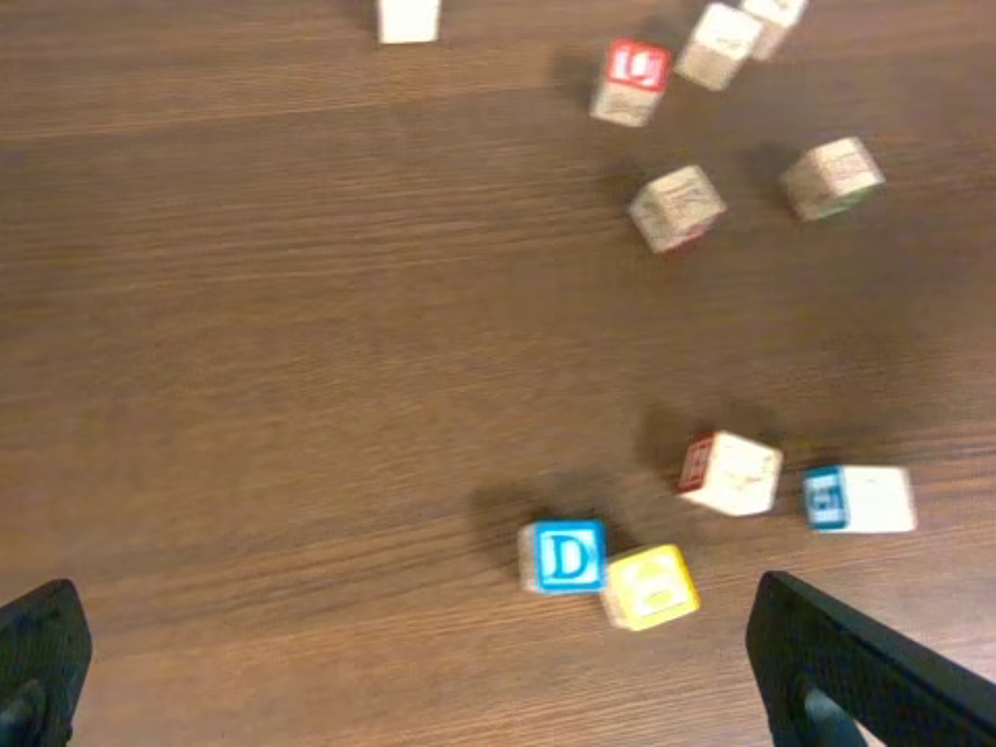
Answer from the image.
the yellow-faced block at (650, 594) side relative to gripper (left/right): right
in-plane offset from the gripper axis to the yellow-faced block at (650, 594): right by 10.1 centimeters; down by 14.6 centimeters
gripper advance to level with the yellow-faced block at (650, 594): 15.4 centimeters
